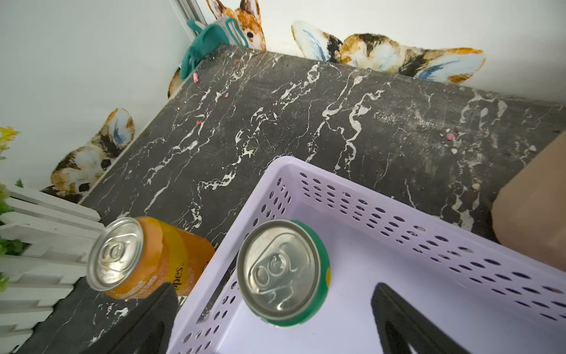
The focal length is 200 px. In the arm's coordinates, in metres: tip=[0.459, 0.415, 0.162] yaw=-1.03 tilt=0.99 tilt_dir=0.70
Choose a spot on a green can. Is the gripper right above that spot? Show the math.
Green can: pixel (284, 263)
Spot straight below the gripper: (285, 293)
Offset right in the image ~ -0.001 m
Offset up in the image ~ 0.016 m
Image right, in the arm's axes = (cos(yaw), sin(yaw)) = (cos(-1.03), sin(-1.03)) = (0.515, -0.857)
Image up, in the arm's axes = (-sin(yaw), cos(yaw)) = (0.857, 0.515)
Move = offset right * image right + offset up * image up = -0.001 * (0.515, -0.857) + 0.016 * (0.857, 0.515) = (0.013, 0.009) m
Goal = tip + move = (0.459, 0.415) + (0.013, 0.009) = (0.472, 0.424) m
Distance to move = sqrt(0.013**2 + 0.009**2) = 0.016 m
Lined up (within 0.02 m)? 0.016 < 0.02, so yes
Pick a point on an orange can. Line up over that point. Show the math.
Orange can: pixel (144, 253)
Spot straight below the gripper: (285, 293)
Offset right in the image ~ -0.114 m
Offset up in the image ~ 0.025 m
Image right, in the arm's axes = (cos(yaw), sin(yaw)) = (cos(-1.03), sin(-1.03)) = (0.515, -0.857)
Image up, in the arm's axes = (-sin(yaw), cos(yaw)) = (0.857, 0.515)
Move = offset right * image right + offset up * image up = -0.114 * (0.515, -0.857) + 0.025 * (0.857, 0.515) = (-0.037, 0.111) m
Goal = tip + move = (0.459, 0.415) + (-0.037, 0.111) = (0.422, 0.526) m
Distance to move = sqrt((-0.037)**2 + 0.111**2) = 0.117 m
Already lined up (within 0.02 m)? 0.117 >= 0.02, so no
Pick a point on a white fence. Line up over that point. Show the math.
White fence: pixel (62, 227)
Spot straight below the gripper: (285, 293)
Offset right in the image ~ -0.306 m
Offset up in the image ~ 0.069 m
Image right, in the arm's axes = (cos(yaw), sin(yaw)) = (cos(-1.03), sin(-1.03)) = (0.515, -0.857)
Image up, in the arm's axes = (-sin(yaw), cos(yaw)) = (0.857, 0.515)
Move = offset right * image right + offset up * image up = -0.306 * (0.515, -0.857) + 0.069 * (0.857, 0.515) = (-0.098, 0.298) m
Goal = tip + move = (0.459, 0.415) + (-0.098, 0.298) = (0.361, 0.713) m
Distance to move = sqrt((-0.098)**2 + 0.298**2) = 0.314 m
Already lined up (within 0.02 m)? 0.314 >= 0.02, so no
